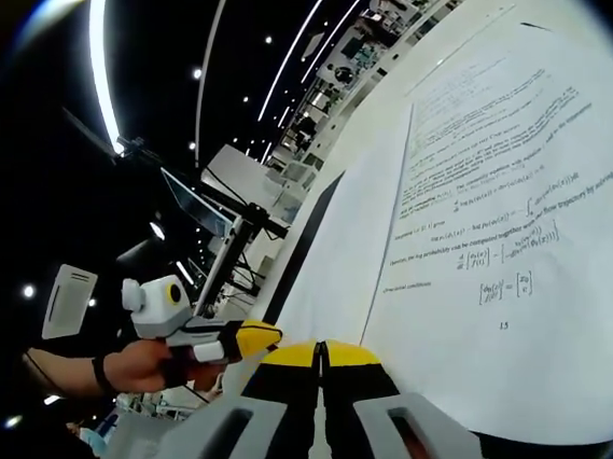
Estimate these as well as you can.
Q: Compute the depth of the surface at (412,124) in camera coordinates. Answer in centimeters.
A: approximately 20.3 cm
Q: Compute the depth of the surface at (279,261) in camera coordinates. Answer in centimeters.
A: approximately 51.8 cm
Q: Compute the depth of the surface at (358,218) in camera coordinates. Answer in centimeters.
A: approximately 21.0 cm
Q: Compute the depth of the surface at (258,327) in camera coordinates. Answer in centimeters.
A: approximately 23.3 cm
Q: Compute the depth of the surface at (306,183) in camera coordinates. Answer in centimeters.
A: approximately 339.6 cm
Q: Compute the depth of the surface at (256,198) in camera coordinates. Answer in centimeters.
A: approximately 438.2 cm
